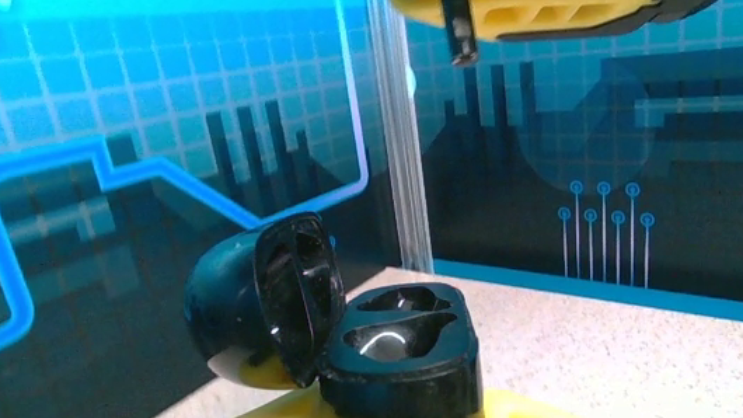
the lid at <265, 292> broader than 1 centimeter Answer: yes
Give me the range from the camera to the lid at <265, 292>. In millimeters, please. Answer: In camera coordinates, the lid at <265, 292> has a depth of 73 millimeters.
